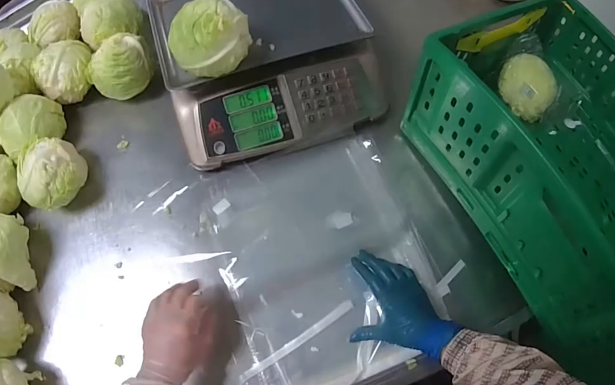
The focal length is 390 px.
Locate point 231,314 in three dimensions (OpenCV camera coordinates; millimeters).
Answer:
(-108, 174, 533)

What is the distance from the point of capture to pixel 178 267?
559 mm

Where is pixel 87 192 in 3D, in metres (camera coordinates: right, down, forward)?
(-0.382, -0.007, 0.604)

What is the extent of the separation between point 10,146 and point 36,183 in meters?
0.13

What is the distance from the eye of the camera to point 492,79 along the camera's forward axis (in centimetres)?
65.9

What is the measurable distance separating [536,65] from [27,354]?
3.402 feet

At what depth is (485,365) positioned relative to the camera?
396mm

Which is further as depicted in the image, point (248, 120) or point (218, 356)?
point (248, 120)

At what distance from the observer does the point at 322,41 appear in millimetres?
596

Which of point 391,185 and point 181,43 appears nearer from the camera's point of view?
point 181,43

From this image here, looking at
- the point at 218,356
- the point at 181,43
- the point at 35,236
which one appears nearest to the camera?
the point at 181,43

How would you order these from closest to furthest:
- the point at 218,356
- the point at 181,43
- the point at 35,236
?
the point at 181,43
the point at 218,356
the point at 35,236

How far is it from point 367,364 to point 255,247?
0.24m

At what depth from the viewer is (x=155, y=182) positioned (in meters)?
0.61

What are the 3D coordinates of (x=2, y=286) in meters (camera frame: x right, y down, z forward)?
(-0.503, 0.145, 0.486)

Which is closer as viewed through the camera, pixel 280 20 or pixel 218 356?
pixel 218 356

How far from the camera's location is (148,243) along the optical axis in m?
0.57

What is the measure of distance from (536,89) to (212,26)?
21.35 inches

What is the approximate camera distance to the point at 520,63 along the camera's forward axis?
60.5 centimetres

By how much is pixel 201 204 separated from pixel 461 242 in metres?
0.44

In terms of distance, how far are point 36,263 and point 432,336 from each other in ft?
2.19

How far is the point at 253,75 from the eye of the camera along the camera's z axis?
585 millimetres

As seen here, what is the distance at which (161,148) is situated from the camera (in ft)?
2.09
